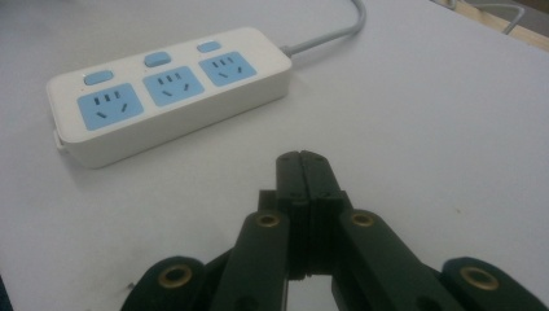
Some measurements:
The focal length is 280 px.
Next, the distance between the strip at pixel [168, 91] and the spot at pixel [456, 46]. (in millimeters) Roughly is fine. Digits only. 315
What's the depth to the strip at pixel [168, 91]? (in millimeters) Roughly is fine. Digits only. 192
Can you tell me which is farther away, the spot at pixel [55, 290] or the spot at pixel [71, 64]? spot at pixel [71, 64]
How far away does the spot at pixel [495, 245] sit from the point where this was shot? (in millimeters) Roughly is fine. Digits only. 177
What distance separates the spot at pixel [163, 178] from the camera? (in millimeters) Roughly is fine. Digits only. 186
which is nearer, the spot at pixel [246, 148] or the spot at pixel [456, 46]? spot at pixel [246, 148]
